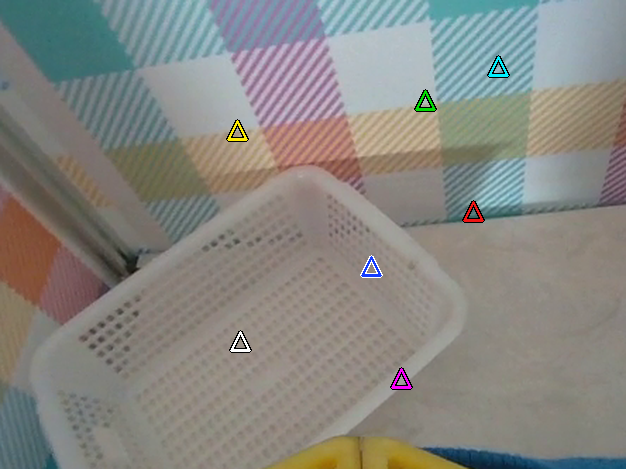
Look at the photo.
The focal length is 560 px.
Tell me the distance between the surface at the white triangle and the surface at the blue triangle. About 0.17 m
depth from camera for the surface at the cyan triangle About 0.49 m
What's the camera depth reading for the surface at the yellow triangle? About 0.57 m
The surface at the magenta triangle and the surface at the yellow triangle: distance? About 0.29 m
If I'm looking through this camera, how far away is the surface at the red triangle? About 0.65 m
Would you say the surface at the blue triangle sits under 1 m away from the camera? Yep
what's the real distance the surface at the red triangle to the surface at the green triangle About 0.18 m
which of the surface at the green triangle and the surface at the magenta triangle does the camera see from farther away The surface at the green triangle
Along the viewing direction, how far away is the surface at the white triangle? About 0.61 m
